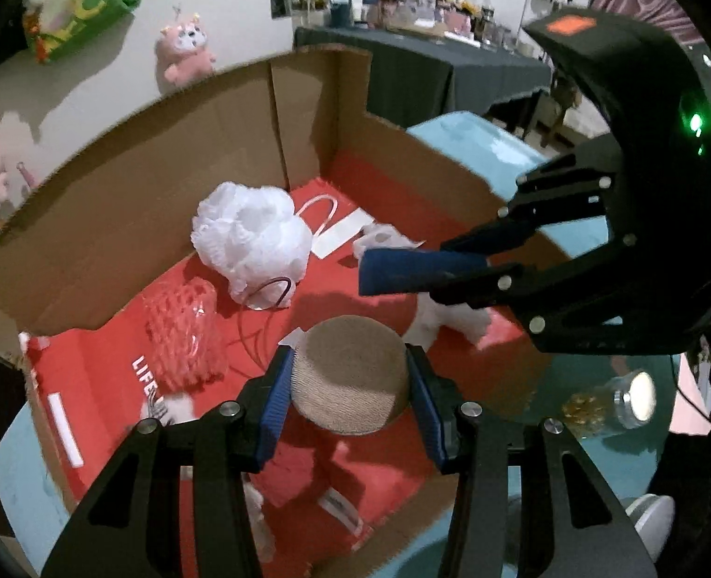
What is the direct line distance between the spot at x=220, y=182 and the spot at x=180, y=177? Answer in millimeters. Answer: About 37 millimeters
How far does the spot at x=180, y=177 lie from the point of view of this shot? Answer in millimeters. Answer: About 170 millimeters
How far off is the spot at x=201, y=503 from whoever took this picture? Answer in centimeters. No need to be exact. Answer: About 4 centimeters
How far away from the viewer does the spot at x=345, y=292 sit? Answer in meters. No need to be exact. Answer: About 0.22 meters
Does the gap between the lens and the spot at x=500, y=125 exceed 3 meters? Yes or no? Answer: No
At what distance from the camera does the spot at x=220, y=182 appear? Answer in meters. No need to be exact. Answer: About 0.20 meters
